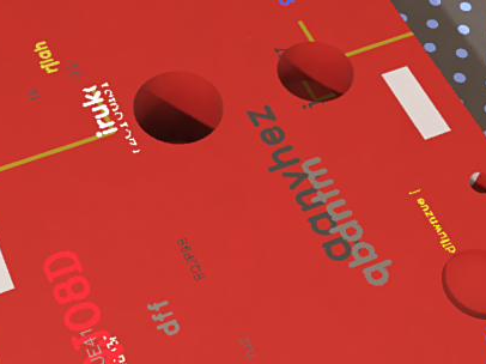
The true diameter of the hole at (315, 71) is 25 millimeters.
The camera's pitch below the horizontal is 58 deg.
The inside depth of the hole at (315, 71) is 20 millimeters.
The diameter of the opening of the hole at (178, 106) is 28 millimeters.
